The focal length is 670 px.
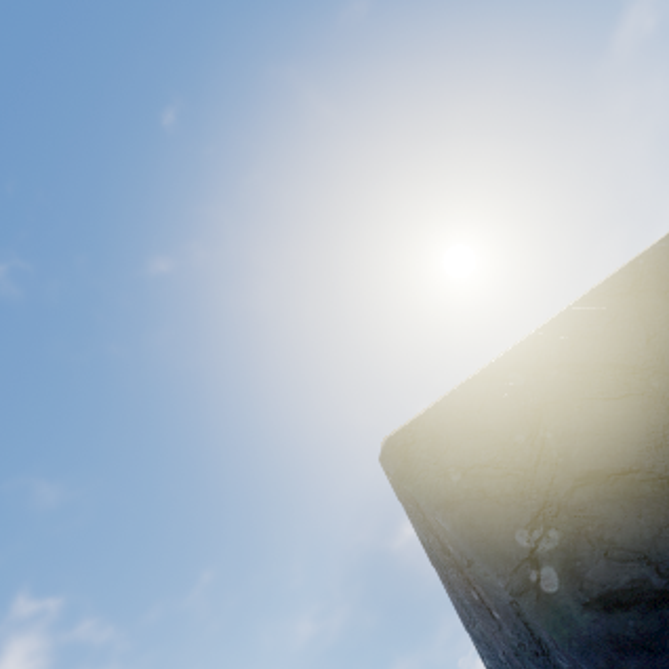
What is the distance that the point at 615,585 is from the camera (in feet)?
3.77

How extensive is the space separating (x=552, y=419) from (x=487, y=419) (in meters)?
0.14

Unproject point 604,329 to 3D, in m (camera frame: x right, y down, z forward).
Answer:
(0.65, -0.01, 1.58)

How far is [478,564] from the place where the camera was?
1.29 metres

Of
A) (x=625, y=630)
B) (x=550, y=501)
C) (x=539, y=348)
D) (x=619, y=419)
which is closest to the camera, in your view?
(x=625, y=630)

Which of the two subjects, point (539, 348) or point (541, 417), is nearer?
point (541, 417)

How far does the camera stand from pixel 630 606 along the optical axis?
1117mm

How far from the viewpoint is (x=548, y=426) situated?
4.66ft

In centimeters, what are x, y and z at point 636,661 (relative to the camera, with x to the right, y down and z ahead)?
(49, 54, 105)

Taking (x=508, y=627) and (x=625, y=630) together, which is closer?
(x=625, y=630)

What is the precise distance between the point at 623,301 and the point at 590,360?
0.22m

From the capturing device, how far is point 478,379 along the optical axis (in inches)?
61.3

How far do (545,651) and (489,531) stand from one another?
0.79ft

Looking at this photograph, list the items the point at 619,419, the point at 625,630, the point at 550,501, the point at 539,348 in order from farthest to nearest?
the point at 539,348 → the point at 619,419 → the point at 550,501 → the point at 625,630

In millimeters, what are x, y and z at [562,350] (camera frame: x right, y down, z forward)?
(540, 41, 1562)

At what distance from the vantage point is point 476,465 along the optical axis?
1391 mm

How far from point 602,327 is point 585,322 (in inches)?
1.6

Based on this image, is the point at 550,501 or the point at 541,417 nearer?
the point at 550,501

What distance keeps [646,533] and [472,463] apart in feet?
1.19

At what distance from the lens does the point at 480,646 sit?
167 cm

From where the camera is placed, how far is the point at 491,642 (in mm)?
1549

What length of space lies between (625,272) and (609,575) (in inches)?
33.2

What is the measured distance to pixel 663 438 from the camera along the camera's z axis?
1332mm
